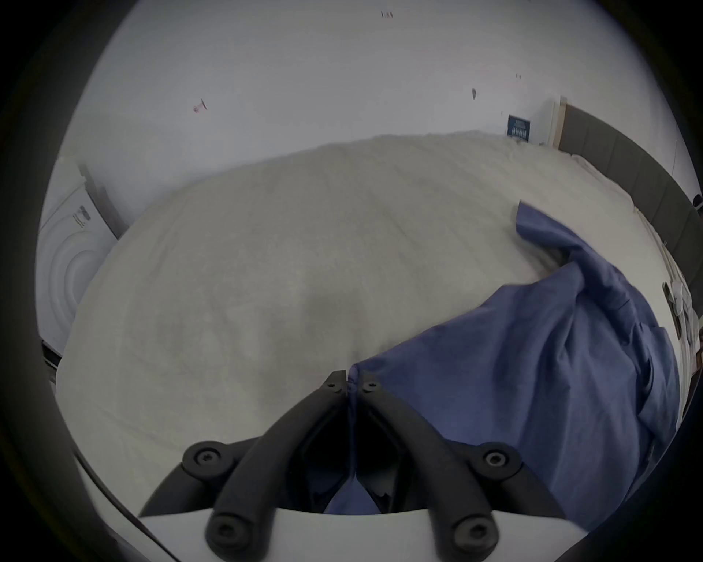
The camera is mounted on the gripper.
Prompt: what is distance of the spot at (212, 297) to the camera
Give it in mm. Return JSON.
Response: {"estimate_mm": 196}

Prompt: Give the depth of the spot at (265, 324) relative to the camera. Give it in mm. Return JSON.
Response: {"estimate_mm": 171}

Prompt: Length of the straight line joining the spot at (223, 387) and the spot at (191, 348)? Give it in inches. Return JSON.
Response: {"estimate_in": 2.4}

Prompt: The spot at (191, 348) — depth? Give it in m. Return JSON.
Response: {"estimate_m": 0.158}

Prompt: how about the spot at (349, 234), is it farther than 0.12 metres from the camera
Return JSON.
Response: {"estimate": true}

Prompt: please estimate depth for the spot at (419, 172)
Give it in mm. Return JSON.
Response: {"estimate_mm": 341}

